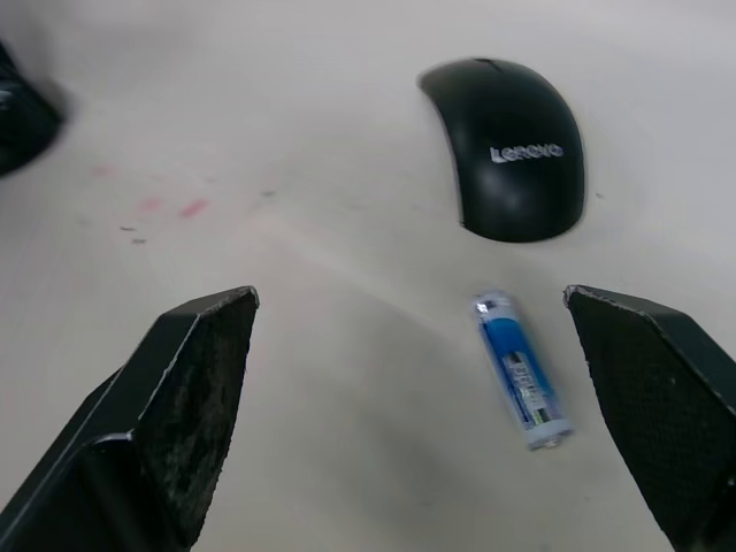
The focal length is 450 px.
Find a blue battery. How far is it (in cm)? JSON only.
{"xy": [530, 393], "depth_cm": 13.2}
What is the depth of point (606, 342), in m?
0.084
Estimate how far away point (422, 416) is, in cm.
13.5
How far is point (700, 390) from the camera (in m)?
0.061
